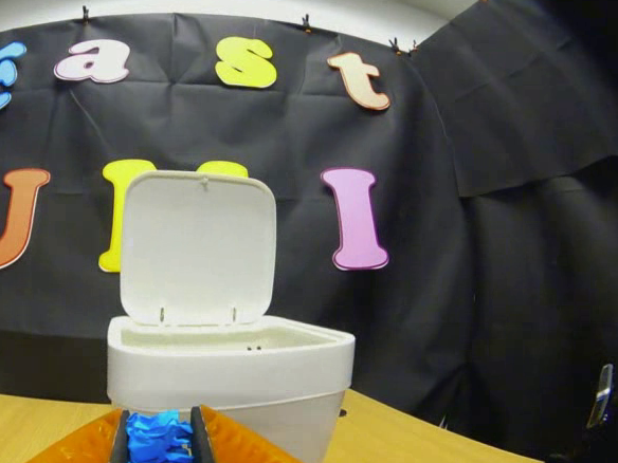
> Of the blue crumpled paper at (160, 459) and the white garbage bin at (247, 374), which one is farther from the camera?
The white garbage bin.
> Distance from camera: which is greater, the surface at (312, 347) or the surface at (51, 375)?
The more distant is the surface at (51, 375).
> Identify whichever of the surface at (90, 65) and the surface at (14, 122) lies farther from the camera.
The more distant is the surface at (90, 65).
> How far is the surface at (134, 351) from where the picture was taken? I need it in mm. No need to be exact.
I'd estimate 168 mm.
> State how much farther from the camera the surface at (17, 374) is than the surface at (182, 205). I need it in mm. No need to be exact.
97 mm behind.
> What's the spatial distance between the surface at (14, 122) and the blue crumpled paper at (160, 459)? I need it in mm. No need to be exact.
Around 943 mm.
